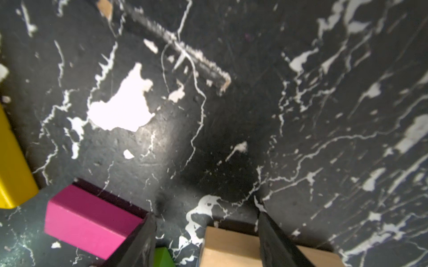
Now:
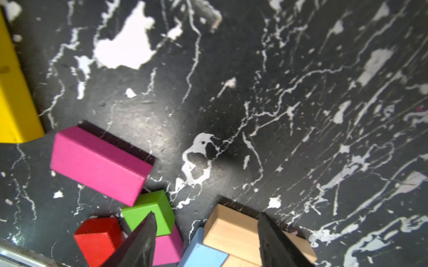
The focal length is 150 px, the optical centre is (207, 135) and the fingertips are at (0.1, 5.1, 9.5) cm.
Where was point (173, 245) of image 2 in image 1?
out of view
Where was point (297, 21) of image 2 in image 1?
[323, 84]
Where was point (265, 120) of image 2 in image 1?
[280, 184]
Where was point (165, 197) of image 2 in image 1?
[167, 254]
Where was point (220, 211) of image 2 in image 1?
out of view
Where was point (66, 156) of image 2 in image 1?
[59, 221]
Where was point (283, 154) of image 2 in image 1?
[300, 219]
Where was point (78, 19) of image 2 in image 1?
[69, 81]
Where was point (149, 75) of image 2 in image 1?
[148, 137]
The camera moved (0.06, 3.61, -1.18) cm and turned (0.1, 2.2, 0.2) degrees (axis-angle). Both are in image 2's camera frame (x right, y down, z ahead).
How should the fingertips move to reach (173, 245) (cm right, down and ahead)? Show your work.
Match in image 1: out of view, so can't triangulate
Estimated depth ≈ 12.3 cm
Right of the camera ≈ -2.8 cm
Down from the camera ≈ 8.4 cm
From the fingertips = (right, down, depth) − fingertips = (-2.8, 8.4, 12.3) − (0.1, 5.1, 9.5) = (-2.9, 3.3, 2.8) cm
Between the fingers? no
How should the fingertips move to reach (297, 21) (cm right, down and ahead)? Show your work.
Match in image 1: (323, 84)
Lens distortion: small
Corrected for the turn = (323, 84) rotated by (-0.1, -2.2, -0.2) degrees = (314, 85)
Disparity in y = 85 − 21 = 64 px
Pixels from centre = 85 − 135 = -50 px
Depth = (focal length × move down − pixels from centre × move ahead) ÷ disparity = (150 × 3.61 − (-50) × (-1.18)) ÷ 64 = (541.5 − 59) ÷ 64 = 482.5 ÷ 64 = 7.5 cm
Right of the camera ≈ 4.6 cm
Down from the camera ≈ -5.3 cm
From the fingertips = (right, down, depth) − fingertips = (4.6, -5.3, 7.5) − (0.1, 5.1, 9.5) = (4.5, -10.4, -2.0) cm
Between the fingers? no
